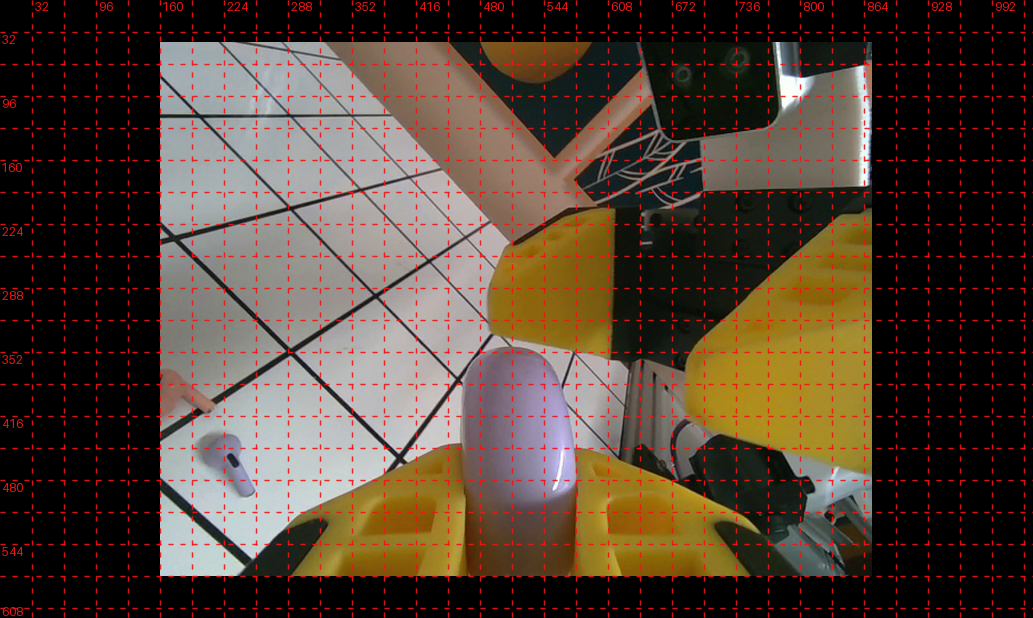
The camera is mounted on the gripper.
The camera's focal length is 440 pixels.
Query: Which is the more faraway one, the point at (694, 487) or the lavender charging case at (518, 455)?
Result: Ranking the point at (694, 487) and the lavender charging case at (518, 455) by depth, the farther comes out as the point at (694, 487).
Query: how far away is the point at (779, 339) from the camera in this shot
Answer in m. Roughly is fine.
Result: The distance from the camera to the point at (779, 339) is 0.08 m.
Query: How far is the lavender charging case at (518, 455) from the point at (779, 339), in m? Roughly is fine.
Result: As the crow flies, the lavender charging case at (518, 455) to the point at (779, 339) is 0.05 m.
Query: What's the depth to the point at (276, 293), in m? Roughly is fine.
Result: The point at (276, 293) sits 0.30 m from the camera.
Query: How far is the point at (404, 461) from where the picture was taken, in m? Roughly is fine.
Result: Relative to the camera, the point at (404, 461) sits at a depth of 0.29 m.
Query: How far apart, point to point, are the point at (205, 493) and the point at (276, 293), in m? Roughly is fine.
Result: The estimated distance from the point at (276, 293) to the point at (205, 493) is 0.14 m.
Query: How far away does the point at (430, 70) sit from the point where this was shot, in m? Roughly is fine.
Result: The range from the camera to the point at (430, 70) is 0.64 m.
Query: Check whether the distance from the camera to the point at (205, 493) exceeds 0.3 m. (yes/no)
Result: No.
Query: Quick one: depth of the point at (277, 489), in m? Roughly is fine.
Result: The point at (277, 489) lies at roughly 0.23 m from the camera.
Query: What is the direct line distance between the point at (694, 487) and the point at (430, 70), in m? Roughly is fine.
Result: The actual distance between the point at (694, 487) and the point at (430, 70) is close to 0.64 m.
